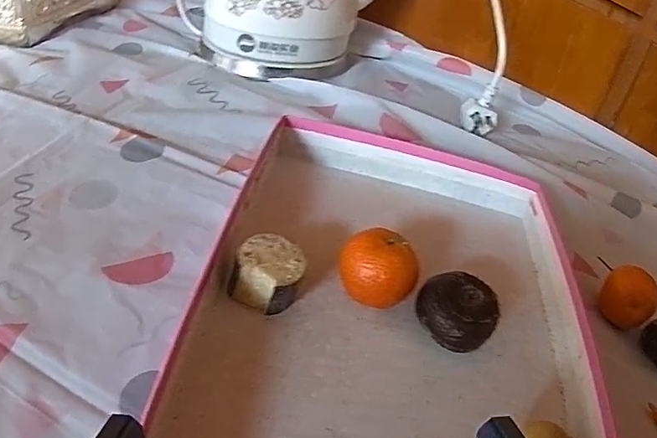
Estimate the width of the dark brown fruit at 455,305: is it above 100 mm? (yes/no)
Answer: No
Does the dark brown fruit at 455,305 need moving right or left to be centred horizontally in the frame?
Answer: Left
